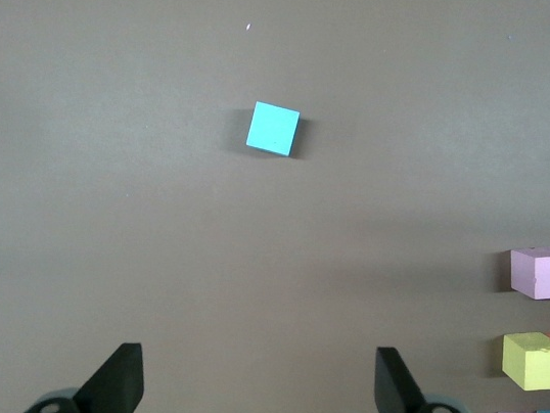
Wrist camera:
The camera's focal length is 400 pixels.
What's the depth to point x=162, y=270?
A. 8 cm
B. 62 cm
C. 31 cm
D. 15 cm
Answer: B. 62 cm
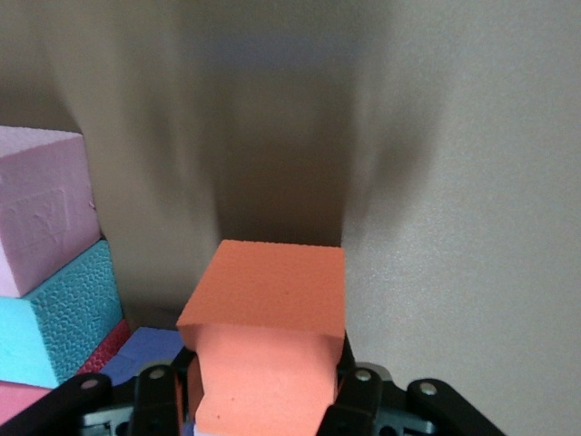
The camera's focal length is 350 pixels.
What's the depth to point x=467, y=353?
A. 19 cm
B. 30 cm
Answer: A. 19 cm
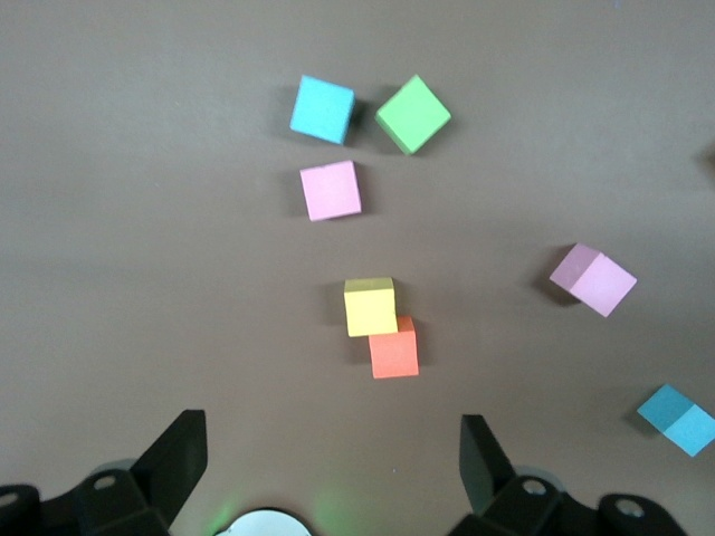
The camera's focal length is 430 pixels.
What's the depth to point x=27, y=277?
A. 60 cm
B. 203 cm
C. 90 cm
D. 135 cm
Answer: A. 60 cm
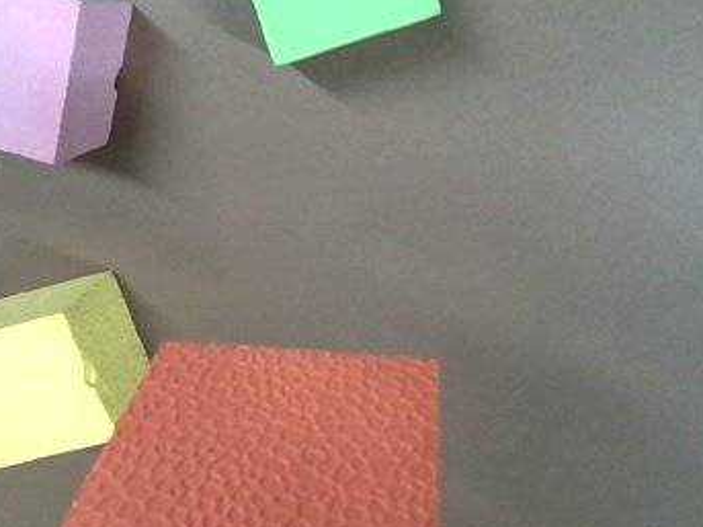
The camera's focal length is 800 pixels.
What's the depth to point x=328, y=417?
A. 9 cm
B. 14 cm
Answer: B. 14 cm
